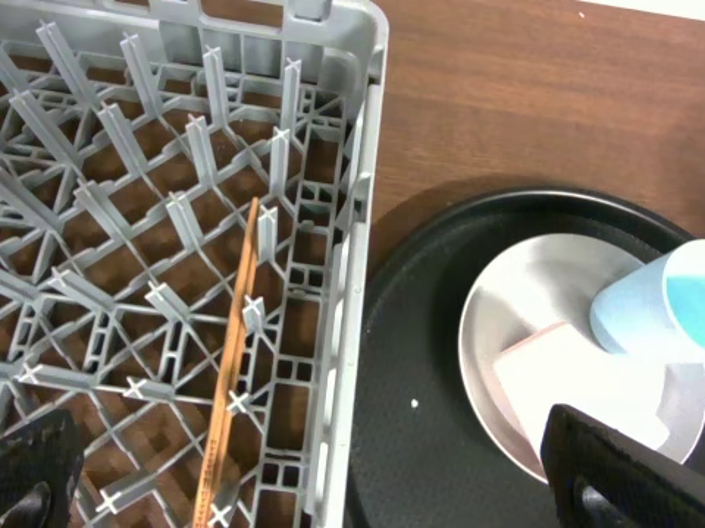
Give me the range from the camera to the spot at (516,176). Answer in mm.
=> Approximately 423 millimetres.
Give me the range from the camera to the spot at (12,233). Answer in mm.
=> Approximately 325 millimetres.
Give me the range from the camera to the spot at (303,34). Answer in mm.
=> Approximately 348 millimetres.
